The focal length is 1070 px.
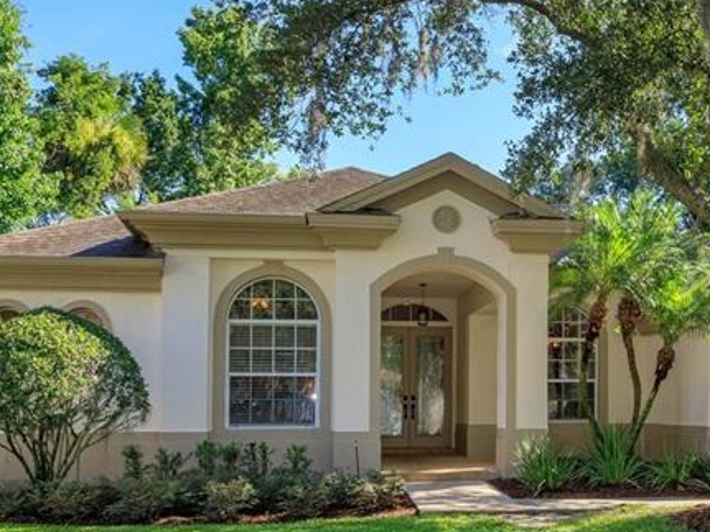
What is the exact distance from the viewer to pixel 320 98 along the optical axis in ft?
41.6

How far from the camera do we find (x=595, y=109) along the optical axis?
37.0 ft

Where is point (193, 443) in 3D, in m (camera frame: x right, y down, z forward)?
(-2.13, 2.39, 14.82)

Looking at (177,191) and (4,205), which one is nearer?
(4,205)

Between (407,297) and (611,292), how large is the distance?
506 cm

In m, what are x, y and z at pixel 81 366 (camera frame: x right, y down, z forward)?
(-3.13, 1.17, 12.98)

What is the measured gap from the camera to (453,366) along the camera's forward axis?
742 inches

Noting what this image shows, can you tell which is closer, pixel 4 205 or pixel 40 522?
pixel 40 522

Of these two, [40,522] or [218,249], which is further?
[218,249]

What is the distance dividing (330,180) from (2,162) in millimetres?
9488

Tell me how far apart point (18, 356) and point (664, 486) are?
26.2 feet

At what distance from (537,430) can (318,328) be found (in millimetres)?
3362

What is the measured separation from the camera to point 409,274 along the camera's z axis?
49.1ft

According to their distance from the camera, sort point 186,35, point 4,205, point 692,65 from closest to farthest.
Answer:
point 692,65 < point 4,205 < point 186,35

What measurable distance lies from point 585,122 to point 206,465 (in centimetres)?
636

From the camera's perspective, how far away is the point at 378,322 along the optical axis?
14749 millimetres

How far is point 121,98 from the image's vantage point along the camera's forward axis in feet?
110

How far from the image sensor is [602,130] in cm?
1176

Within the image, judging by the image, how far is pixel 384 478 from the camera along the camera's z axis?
13324 mm

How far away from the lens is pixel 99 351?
1325 cm

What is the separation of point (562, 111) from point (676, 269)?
3.37 m

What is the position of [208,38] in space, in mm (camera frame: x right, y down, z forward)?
(-4141, -6559, 31662)

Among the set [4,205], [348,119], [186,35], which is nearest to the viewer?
[348,119]
